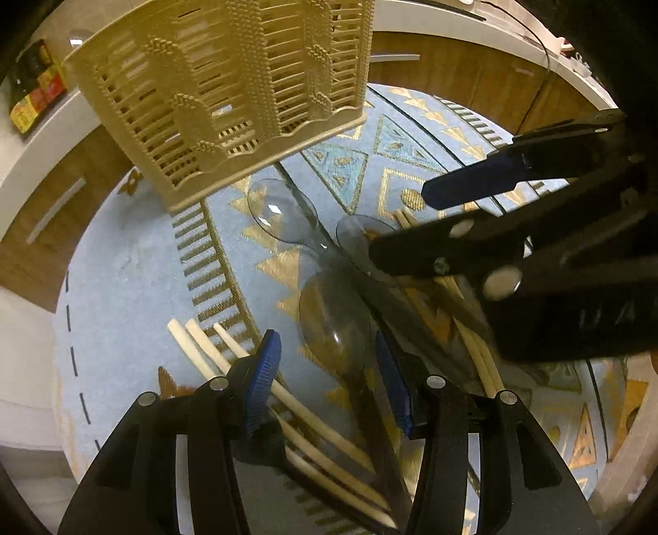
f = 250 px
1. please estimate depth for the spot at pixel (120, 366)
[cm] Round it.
The image puts the spot at pixel (120, 366) at a depth of 12 cm.
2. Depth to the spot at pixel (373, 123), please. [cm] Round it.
The spot at pixel (373, 123) sits 19 cm from the camera.
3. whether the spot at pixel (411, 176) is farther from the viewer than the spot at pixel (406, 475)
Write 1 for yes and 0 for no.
1
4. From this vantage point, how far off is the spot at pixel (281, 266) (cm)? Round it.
From the viewpoint of this photo, the spot at pixel (281, 266) is 14 cm away.
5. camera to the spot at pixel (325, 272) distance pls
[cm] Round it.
From the viewpoint of this photo, the spot at pixel (325, 272) is 14 cm away.
